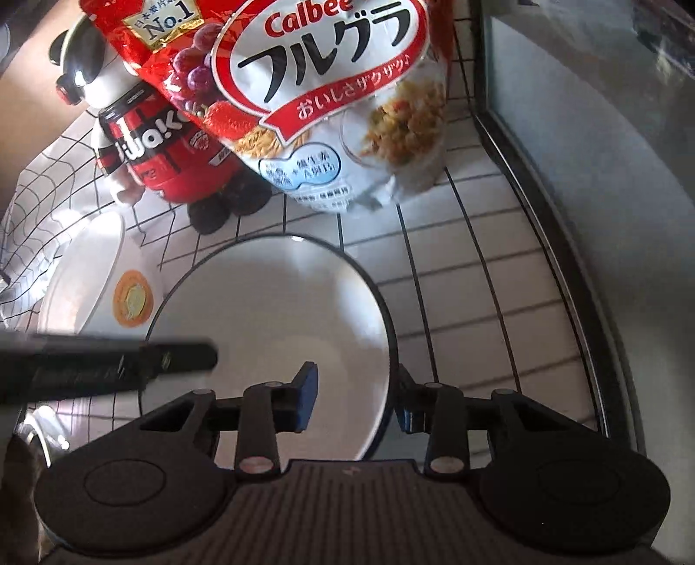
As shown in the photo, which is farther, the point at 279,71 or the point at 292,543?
the point at 279,71

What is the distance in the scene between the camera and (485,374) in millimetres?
175

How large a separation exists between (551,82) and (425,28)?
0.282ft

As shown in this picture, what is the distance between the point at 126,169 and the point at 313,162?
0.558 feet

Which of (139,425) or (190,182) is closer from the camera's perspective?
(139,425)

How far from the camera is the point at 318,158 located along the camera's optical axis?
0.648 ft

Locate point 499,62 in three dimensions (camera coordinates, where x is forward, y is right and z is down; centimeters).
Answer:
(17.2, 10.8, -16.4)

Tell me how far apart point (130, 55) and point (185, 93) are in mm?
49

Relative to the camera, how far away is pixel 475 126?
0.25m

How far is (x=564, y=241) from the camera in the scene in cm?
15.8

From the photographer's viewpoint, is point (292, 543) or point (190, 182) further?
point (190, 182)

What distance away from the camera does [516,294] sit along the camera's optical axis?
19.0 cm

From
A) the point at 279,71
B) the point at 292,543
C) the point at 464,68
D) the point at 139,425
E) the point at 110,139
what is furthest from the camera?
the point at 464,68

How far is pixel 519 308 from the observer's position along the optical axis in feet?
0.61

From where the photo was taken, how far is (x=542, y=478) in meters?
0.05

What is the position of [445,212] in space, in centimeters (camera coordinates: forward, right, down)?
(23.3, 7.2, -5.9)

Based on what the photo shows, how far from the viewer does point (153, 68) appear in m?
0.13

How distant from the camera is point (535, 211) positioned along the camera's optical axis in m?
0.18

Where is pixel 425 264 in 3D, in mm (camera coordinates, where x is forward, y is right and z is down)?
(218, 52, -19)

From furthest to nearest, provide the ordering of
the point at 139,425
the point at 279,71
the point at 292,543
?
the point at 279,71 → the point at 139,425 → the point at 292,543

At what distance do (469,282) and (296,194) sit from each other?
136 mm

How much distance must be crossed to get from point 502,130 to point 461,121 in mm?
77

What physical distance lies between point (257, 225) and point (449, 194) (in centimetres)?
16.7
